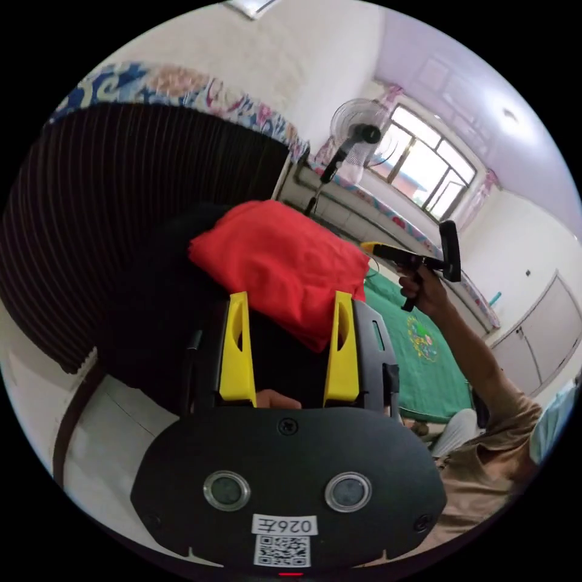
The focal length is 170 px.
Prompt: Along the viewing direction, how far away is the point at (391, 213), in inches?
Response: 48.3in

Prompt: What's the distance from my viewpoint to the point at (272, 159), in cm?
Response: 83.0cm

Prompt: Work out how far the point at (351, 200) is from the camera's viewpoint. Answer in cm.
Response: 128.1cm

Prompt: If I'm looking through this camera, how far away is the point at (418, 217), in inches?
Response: 103.5in

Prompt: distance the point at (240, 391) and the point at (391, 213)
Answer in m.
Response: 1.643m

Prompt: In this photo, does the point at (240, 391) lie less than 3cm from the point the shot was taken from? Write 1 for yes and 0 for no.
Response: 0

